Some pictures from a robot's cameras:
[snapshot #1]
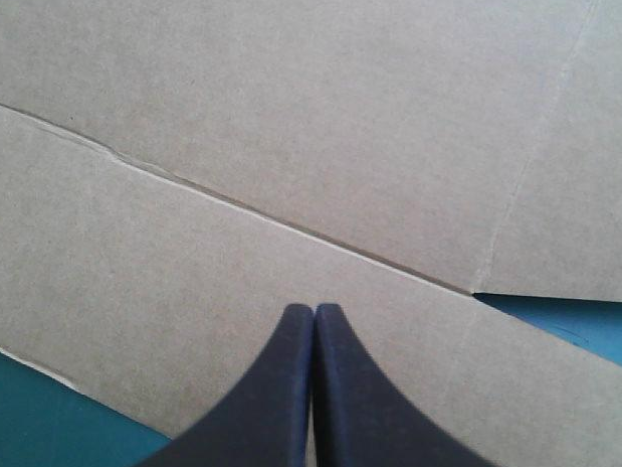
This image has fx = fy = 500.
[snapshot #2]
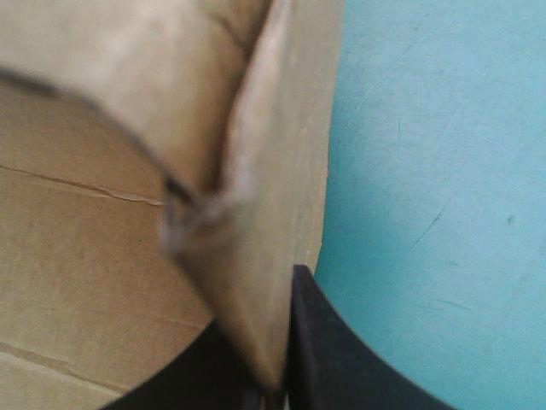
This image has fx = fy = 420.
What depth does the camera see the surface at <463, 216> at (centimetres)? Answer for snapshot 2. 23.4
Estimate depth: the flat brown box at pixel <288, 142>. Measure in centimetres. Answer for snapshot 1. 23.9
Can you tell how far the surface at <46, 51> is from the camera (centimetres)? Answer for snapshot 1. 25.7
